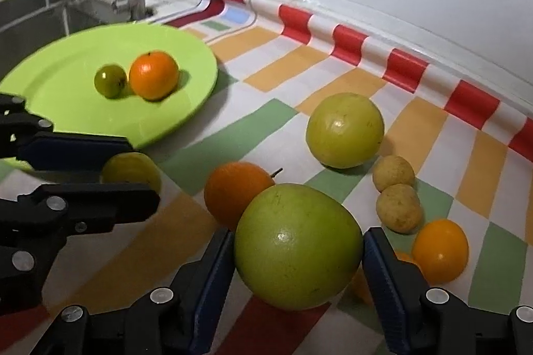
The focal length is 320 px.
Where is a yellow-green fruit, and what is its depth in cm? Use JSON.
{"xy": [345, 129], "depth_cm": 18.9}
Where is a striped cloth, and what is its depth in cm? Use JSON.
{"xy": [527, 207], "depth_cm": 20.8}
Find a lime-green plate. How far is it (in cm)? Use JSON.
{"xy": [51, 73], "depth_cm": 23.9}
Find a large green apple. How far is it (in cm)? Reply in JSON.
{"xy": [298, 247], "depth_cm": 9.8}
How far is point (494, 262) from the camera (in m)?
0.169
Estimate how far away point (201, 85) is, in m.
0.236
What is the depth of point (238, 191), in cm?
15.1
